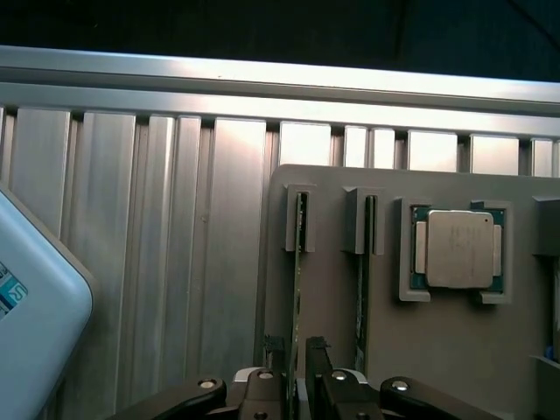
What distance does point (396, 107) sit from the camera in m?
0.215

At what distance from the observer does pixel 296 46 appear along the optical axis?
3.544 ft

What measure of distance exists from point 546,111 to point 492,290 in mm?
125

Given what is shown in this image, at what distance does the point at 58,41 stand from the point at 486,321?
1320mm

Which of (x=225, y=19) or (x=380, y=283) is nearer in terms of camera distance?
(x=380, y=283)

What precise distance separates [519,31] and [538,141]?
1249 millimetres

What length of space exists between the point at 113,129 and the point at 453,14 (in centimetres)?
129.2

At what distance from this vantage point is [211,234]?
0.207 meters

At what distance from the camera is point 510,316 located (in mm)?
202

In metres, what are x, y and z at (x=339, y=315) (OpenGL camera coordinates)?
(0.035, -0.059, -0.199)

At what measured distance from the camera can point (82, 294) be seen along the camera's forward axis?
0.169 meters

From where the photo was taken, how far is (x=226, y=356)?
0.667 feet

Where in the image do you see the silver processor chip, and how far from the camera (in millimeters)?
[455,248], 188 millimeters

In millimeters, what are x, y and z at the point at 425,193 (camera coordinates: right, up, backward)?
(87, 12, -204)

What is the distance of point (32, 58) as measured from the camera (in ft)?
0.679

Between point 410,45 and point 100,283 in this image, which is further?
point 410,45

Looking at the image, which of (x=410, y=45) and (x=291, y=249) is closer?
(x=291, y=249)

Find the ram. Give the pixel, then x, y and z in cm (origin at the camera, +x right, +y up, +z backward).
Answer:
[297, 263], at (1.0, -2.6, -18.0)

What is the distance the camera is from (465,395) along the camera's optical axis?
19.8 cm
